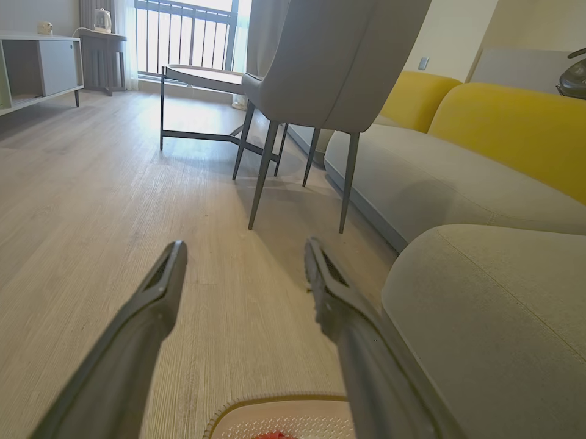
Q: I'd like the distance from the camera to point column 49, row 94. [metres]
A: ~1.67 meters
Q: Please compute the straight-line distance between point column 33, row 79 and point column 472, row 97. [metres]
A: ~2.57 meters
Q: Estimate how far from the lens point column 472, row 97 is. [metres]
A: ~1.75 meters
